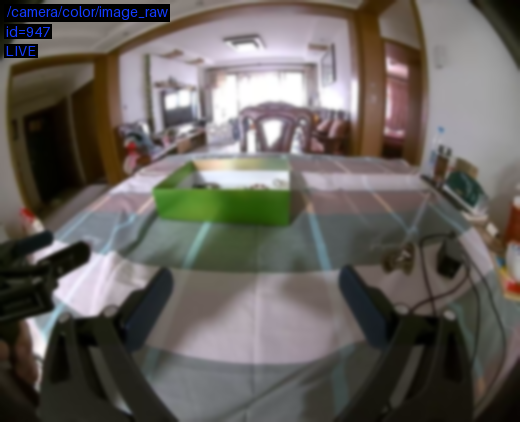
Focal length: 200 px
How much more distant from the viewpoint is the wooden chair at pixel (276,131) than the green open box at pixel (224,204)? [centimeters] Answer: My estimate is 73 centimeters.
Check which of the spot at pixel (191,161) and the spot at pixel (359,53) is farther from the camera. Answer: The spot at pixel (359,53) is more distant.
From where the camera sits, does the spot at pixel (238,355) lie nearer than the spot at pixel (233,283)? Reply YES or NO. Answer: YES.
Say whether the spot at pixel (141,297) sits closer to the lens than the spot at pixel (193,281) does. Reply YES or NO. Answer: YES.
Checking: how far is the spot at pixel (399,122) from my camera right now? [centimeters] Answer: 389 centimeters, roughly.
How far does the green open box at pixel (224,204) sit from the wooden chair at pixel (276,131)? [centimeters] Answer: They're about 87 centimeters apart.
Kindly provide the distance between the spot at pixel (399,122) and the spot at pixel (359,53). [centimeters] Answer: That's roughly 360 centimeters.
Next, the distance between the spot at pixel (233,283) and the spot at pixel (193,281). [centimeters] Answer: approx 6 centimeters
